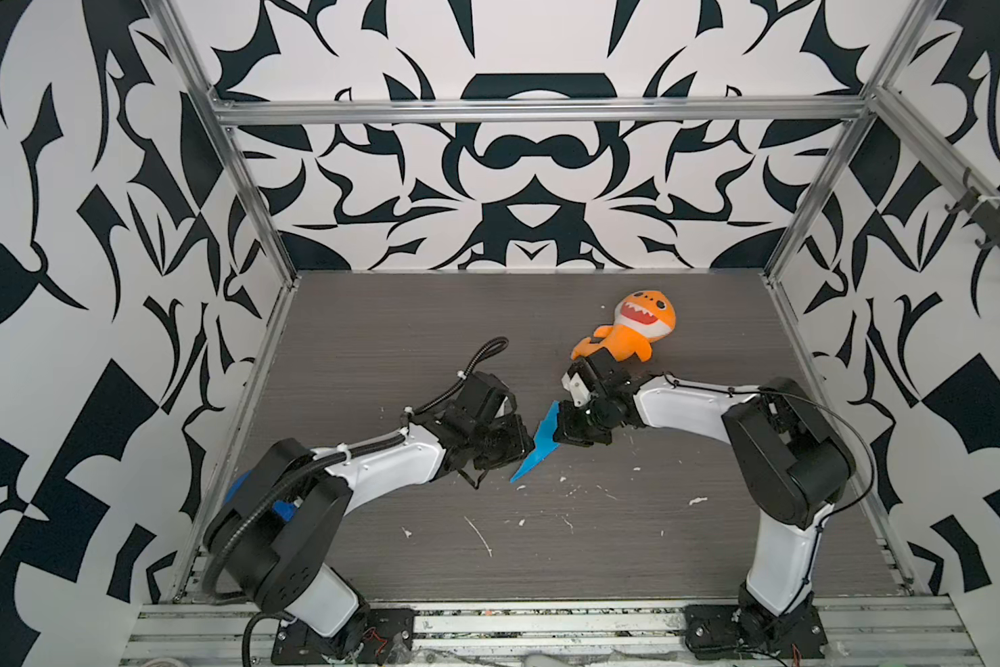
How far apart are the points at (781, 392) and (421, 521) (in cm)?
60.2
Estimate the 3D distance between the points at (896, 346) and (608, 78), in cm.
69.4
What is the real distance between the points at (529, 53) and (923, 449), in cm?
88.5
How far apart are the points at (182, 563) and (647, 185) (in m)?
1.132
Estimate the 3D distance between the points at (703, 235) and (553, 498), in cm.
71.6
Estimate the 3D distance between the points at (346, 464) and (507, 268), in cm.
84.2
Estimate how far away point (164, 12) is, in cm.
81.2
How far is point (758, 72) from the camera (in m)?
0.928
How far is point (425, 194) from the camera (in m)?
1.133
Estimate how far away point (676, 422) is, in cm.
66.5
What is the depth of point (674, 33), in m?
0.874
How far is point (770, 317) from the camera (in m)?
1.207
